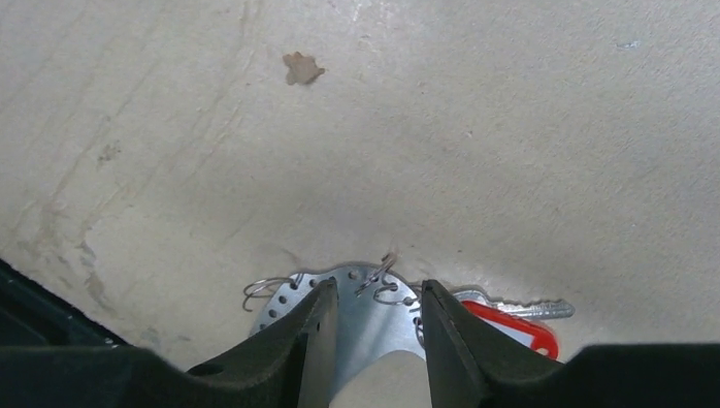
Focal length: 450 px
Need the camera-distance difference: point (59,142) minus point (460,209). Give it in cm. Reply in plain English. It's 4.6 cm deeper.
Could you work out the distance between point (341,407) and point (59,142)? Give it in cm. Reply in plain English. 18.8 cm or so.
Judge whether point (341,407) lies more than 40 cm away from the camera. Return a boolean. false
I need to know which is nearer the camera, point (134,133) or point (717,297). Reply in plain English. Point (717,297) sits closer.
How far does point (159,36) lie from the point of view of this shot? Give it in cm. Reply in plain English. Its depth is about 19.6 cm.
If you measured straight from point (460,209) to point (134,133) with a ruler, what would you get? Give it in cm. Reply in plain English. I get 15.2 cm.
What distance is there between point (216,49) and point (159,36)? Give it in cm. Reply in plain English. roughly 2.8 cm
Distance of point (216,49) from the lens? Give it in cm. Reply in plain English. I'd say 19.0 cm.
